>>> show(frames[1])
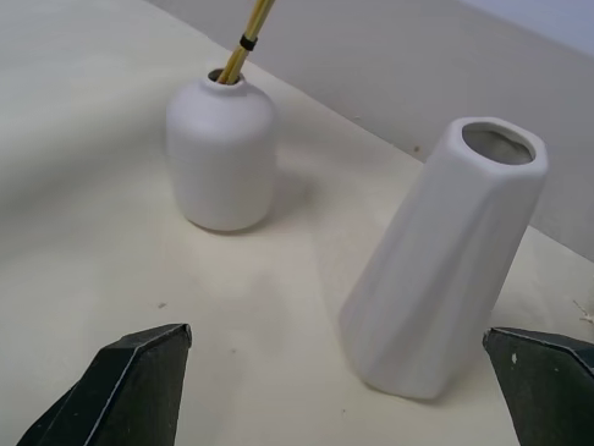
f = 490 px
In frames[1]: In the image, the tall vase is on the right.
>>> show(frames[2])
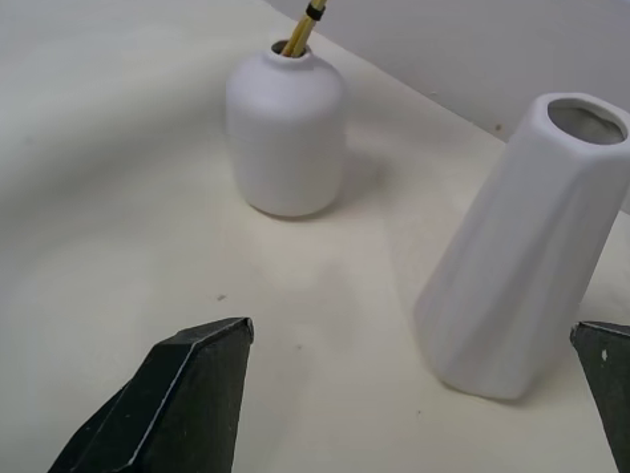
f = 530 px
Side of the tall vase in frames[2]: right.
